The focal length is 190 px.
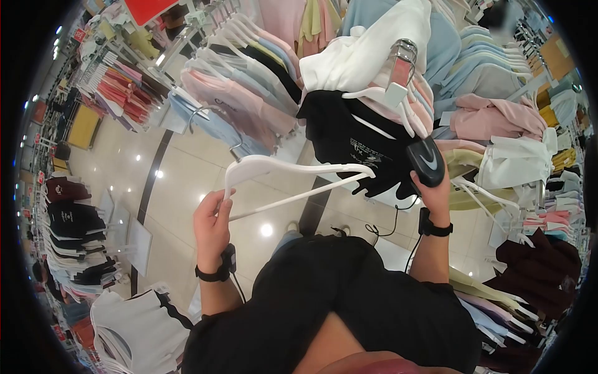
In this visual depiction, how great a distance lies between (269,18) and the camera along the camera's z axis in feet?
1.672

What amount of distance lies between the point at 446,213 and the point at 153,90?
74.47 inches

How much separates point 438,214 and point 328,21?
0.689m

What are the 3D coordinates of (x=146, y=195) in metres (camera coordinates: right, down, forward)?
(-1.768, 0.127, 1.561)

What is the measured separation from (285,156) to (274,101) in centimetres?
92.6

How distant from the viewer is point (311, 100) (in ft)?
1.627

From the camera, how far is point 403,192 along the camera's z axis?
60.5 cm

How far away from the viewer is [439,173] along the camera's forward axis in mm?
318

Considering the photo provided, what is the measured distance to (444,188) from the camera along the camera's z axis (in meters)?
0.334

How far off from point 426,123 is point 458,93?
320mm

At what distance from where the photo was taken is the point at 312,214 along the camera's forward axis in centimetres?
148.7

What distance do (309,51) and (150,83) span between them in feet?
4.257

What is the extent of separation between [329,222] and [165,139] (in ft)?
6.421

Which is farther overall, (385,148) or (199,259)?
(385,148)

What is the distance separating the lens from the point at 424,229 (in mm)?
393

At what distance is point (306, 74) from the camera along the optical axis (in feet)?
1.478

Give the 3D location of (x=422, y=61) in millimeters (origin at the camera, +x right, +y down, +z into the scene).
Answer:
(288, -306, 339)

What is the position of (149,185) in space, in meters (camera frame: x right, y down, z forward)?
(-1.742, 0.014, 1.597)

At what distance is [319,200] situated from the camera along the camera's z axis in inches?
58.35
